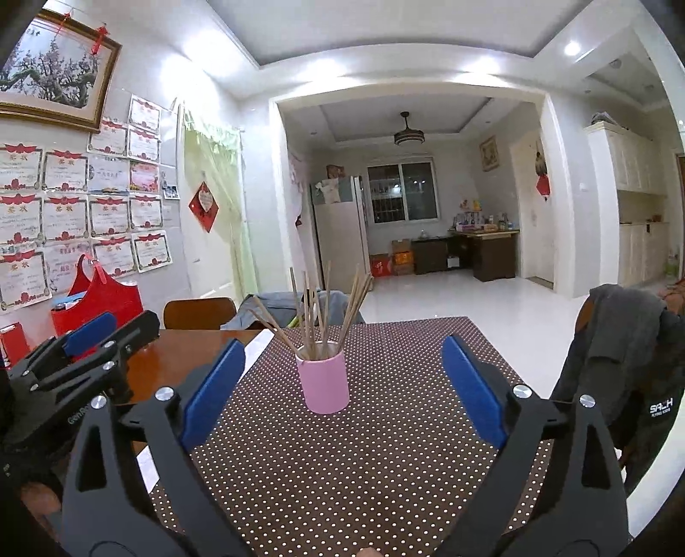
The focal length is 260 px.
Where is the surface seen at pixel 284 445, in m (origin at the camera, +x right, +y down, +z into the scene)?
(-0.084, 0.269, 0.323)

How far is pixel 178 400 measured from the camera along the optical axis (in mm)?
69

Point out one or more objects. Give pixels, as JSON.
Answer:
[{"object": "chopsticks", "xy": [319, 312]}, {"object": "grey jacket", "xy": [629, 355]}]

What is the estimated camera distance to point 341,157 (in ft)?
15.736

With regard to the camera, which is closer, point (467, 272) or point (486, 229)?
point (486, 229)

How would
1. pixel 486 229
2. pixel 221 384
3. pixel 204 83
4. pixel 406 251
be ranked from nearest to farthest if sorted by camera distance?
pixel 221 384 → pixel 204 83 → pixel 486 229 → pixel 406 251

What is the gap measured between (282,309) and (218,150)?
5.375 ft

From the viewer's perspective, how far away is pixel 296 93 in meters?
2.198

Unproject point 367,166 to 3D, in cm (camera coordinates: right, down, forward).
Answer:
(48.8, -185.8, 479.1)

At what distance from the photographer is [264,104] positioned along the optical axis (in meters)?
2.243

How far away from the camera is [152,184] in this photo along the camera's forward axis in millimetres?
1172

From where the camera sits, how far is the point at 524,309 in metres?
2.252

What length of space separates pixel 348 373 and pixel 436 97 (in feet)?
12.023

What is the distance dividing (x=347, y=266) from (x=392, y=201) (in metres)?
1.789

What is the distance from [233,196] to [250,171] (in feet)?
1.122

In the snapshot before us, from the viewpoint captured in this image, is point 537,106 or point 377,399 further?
point 537,106

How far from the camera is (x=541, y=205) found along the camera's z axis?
111.76 inches

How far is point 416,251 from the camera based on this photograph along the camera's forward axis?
460.6 cm
